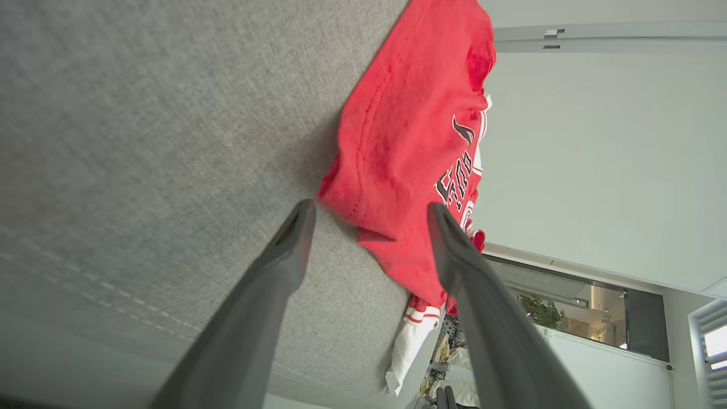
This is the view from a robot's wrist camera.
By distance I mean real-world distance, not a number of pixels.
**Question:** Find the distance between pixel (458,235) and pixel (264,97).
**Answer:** 8.0 cm

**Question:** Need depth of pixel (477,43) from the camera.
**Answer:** 27.0 cm

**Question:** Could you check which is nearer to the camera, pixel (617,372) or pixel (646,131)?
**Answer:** pixel (646,131)

